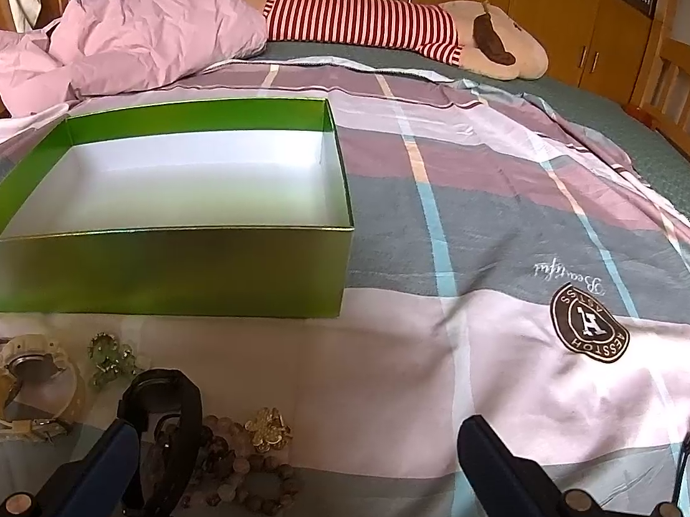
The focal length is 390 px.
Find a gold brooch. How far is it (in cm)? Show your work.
Pixel: (268, 430)
Opposite edges: (258, 410), (278, 450)
Apparent size = √((278 − 258)² + (450 − 410)²) = 45 px
Actual size ≈ 2.3 cm
Depth = focal length × actual size / apparent size = 390 × 2.3 / 45 = 19.9 cm
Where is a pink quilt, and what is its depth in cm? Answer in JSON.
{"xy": [144, 37], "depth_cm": 49.7}
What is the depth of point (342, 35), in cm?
80.6
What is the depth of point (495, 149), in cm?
43.0
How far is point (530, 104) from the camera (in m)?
0.57
